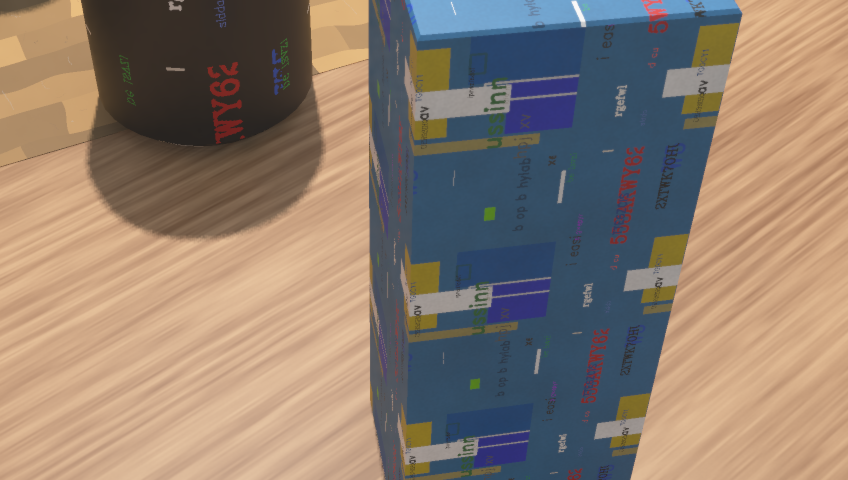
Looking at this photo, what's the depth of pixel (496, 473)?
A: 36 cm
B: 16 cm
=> A
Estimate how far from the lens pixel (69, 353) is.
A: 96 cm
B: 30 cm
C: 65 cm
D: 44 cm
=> D
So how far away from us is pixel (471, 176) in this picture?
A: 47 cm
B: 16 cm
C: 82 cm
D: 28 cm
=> D
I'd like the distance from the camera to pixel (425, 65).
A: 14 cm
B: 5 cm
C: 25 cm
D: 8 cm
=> C
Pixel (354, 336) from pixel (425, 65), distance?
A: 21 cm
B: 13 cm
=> A
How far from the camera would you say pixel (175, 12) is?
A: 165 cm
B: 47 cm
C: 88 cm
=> B
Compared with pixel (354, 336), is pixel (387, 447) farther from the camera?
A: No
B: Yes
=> A
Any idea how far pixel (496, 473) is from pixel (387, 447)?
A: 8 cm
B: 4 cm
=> B
